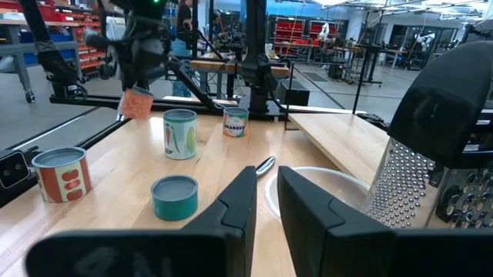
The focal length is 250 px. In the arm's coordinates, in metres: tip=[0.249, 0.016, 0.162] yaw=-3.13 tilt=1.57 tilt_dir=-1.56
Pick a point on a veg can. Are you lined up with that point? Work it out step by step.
Veg can: at (179, 132)
Where the gripper would land, going straight down: below the image
Offset right in the image ≈ -0.128 m
Offset up in the image ≈ 0.349 m
Image right, in the arm's axes = (cos(yaw), sin(yaw)) = (cos(-3.13), sin(-3.13)) = (-1.000, -0.012)
Image up, in the arm's axes = (-sin(yaw), cos(yaw)) = (0.012, -1.000)
Move = offset right × image right + offset up × image up = -0.128 × (-1.000, -0.012) + 0.349 × (0.012, -1.000) = (0.132, -0.347) m
Target = tip + move = (0.249, 0.016) + (0.132, -0.347) = (0.381, -0.331) m
Distance to move = √(0.132² + (-0.347)²) = 0.371 m
Lined up (within 0.02 m)? 0.371 ≥ 0.02, so no
